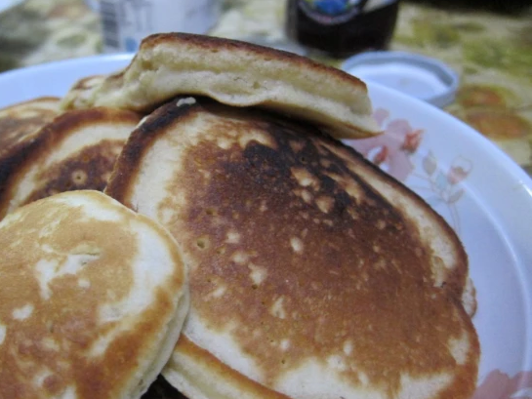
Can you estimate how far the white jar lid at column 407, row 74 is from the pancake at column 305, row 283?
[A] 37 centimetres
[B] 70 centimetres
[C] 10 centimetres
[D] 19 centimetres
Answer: [D] 19 centimetres
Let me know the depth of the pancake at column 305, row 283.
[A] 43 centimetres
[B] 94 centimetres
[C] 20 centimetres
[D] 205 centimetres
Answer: [C] 20 centimetres
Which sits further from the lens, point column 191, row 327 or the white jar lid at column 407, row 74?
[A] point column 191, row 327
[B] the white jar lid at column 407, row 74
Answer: [B] the white jar lid at column 407, row 74
